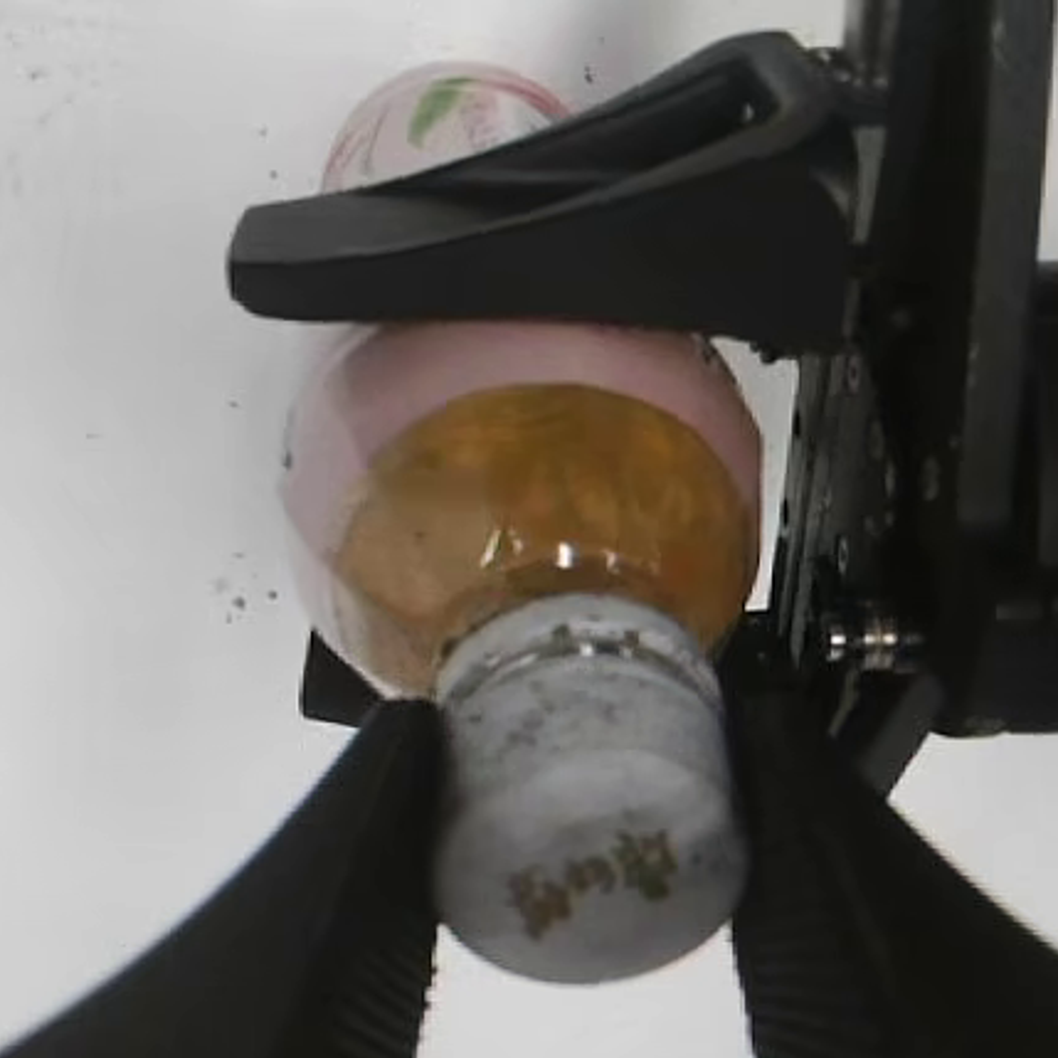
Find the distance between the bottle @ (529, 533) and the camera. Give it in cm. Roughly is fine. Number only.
13

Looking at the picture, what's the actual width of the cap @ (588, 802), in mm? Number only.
25

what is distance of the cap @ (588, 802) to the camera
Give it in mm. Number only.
100

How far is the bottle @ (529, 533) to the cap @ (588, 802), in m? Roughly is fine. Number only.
0.03

